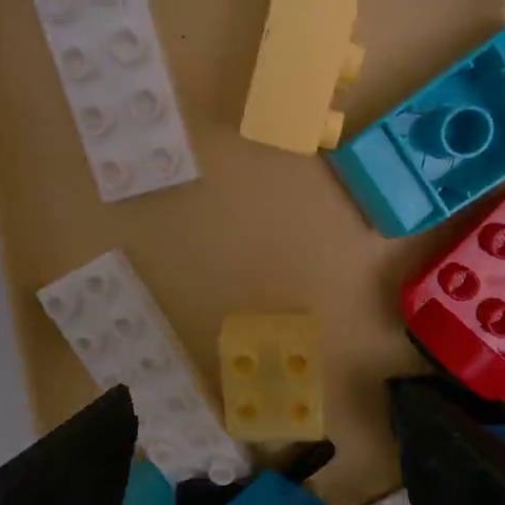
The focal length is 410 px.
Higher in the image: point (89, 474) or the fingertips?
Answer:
The fingertips.
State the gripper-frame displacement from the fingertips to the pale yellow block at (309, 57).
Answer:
Right: 0.4 inches, then up: 2.9 inches, then forward: 1.4 inches.
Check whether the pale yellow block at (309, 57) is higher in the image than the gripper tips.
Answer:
Yes.
